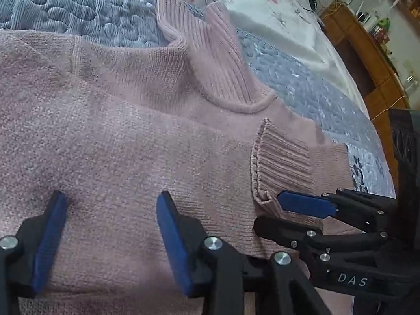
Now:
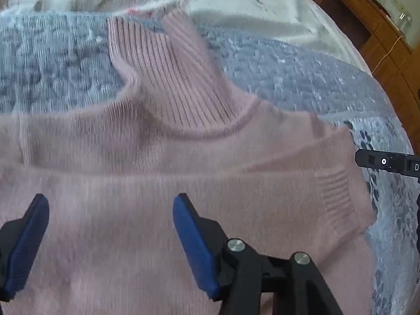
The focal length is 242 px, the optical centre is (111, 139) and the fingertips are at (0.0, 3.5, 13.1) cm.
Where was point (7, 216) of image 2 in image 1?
[51, 113]
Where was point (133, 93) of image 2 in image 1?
[183, 48]
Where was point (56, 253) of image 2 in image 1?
[98, 160]
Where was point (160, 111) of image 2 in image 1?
[199, 73]
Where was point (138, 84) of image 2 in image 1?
[186, 44]
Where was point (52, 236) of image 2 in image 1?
[96, 142]
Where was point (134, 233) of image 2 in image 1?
[172, 160]
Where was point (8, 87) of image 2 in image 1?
[63, 14]
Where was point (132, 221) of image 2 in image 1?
[171, 149]
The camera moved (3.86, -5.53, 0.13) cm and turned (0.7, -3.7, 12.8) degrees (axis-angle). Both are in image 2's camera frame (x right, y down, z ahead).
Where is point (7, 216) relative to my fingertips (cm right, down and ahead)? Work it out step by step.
In image 1: (51, 113)
Lens distortion: too large to triangulate
Estimated depth ≈ 13.6 cm
Right of the camera ≈ -6.5 cm
Down from the camera ≈ 4.8 cm
Offset = (right, down, depth) - fingertips = (-6.5, 4.8, 13.6) - (0.0, 3.5, 13.1) = (-6.5, 1.3, 0.5) cm
Between the fingers? no
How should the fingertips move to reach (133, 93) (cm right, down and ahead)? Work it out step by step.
In image 1: (183, 48)
Lens distortion: too large to triangulate
Estimated depth ≈ 19.0 cm
Right of the camera = (x - centre x) * depth / focal length = (133 - 111) * 19.0 / 242 = 1.7 cm
Down from the camera = (y - centre y) * depth / focal length = (93 - 139) * 19.0 / 242 = -3.6 cm
Offset = (right, down, depth) - fingertips = (1.7, -3.6, 19.0) - (0.0, 3.5, 13.1) = (1.7, -7.1, 5.9) cm
Between the fingers? no
